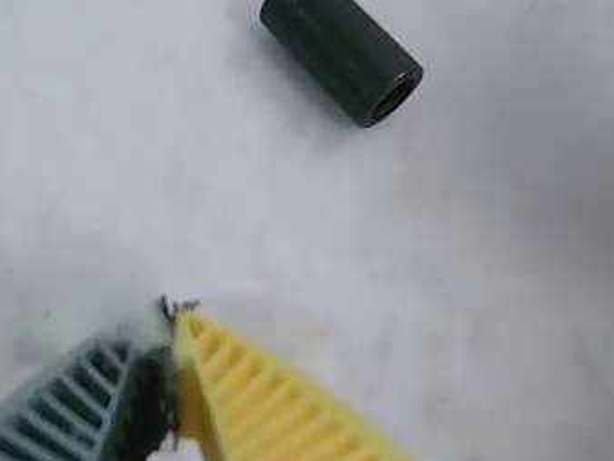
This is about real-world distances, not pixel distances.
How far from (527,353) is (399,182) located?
0.044 m

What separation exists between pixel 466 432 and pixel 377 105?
0.223ft

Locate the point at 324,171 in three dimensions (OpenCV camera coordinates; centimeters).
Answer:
(0.4, -1.3, 18.4)

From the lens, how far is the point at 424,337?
0.173m

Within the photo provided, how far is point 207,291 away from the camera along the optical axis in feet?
0.562

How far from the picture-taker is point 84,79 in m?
0.185

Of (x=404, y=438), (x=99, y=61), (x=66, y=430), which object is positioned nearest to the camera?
(x=66, y=430)

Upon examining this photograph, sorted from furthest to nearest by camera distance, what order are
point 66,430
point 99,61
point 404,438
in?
point 99,61 > point 404,438 > point 66,430

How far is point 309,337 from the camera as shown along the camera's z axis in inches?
6.72

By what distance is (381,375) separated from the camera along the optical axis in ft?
0.557

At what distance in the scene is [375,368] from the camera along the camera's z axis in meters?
0.170

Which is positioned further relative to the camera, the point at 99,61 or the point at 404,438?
the point at 99,61

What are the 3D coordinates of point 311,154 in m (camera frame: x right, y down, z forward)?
(0.001, -0.017, 0.185)

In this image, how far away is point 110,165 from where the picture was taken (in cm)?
17.9

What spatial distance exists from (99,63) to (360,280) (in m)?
0.078

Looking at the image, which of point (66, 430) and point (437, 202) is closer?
point (66, 430)

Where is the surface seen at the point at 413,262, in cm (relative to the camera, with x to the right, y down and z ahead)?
(2.2, 0.7, 17.9)

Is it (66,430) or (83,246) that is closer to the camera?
(66,430)

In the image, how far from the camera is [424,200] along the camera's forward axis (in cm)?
18.4

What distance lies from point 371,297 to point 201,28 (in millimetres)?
75

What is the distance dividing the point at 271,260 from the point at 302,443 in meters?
0.076

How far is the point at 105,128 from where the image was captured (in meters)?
0.181

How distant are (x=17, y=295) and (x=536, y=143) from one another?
118mm
